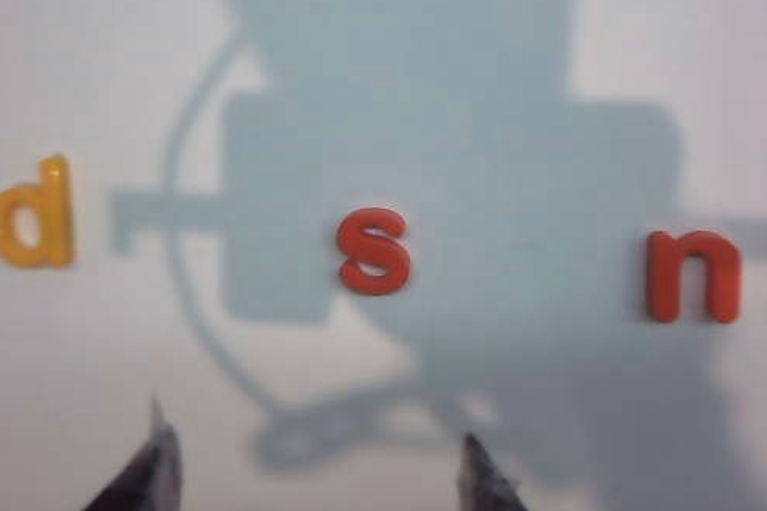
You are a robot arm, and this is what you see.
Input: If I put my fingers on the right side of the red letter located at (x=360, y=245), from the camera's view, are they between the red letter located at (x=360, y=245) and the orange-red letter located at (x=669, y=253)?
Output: Yes
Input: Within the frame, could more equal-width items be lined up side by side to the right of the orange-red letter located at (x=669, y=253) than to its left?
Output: No
